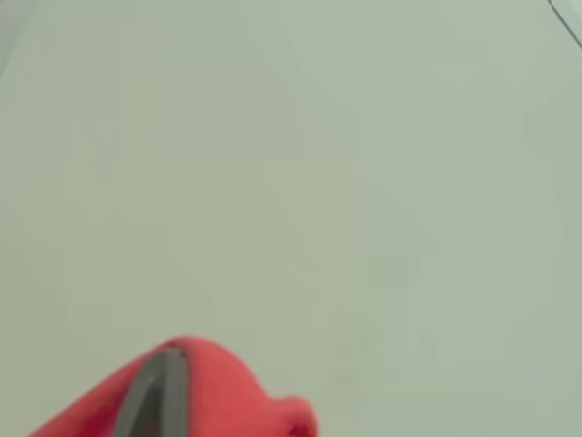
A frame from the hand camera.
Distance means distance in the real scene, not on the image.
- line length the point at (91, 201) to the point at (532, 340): 23.6 inches
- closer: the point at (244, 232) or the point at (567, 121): The point at (244, 232)
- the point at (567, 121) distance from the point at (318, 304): 14.4 inches
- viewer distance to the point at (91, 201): 19.7 inches
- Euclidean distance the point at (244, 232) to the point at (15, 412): 8.8 inches
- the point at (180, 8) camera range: 20.4 inches
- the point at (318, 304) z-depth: 26.1 inches
